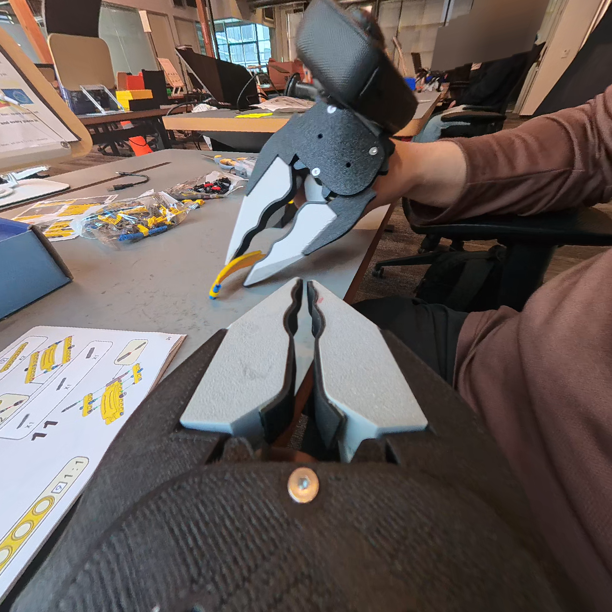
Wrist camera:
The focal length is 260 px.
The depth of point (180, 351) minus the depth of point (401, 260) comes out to -110 cm.
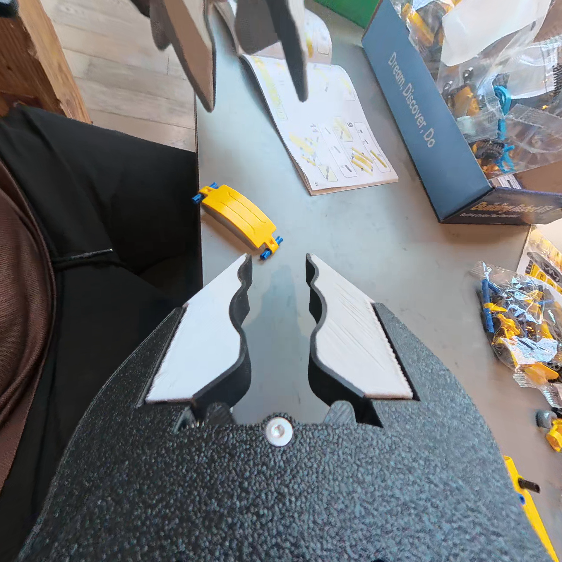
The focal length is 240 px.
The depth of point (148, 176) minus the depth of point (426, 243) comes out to 4 cm.
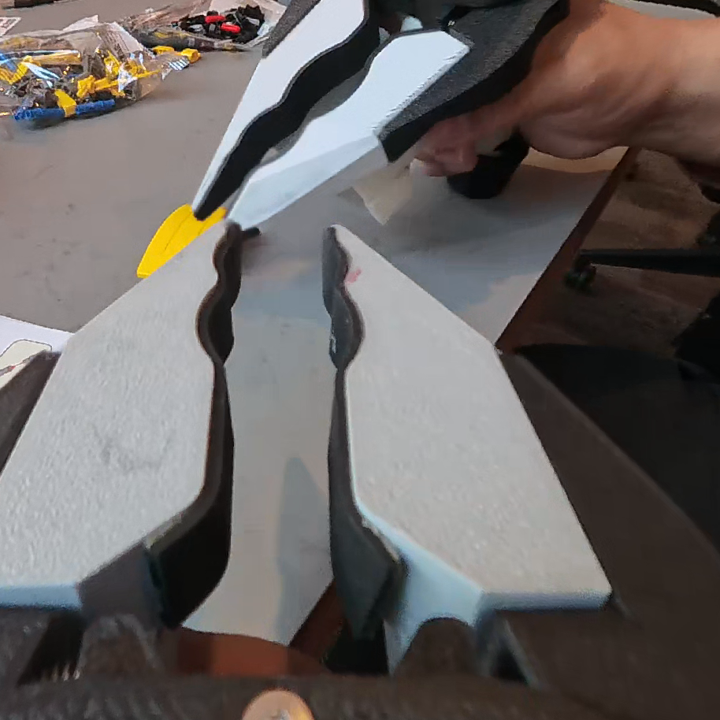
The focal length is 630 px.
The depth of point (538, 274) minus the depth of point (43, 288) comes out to 4 cm.
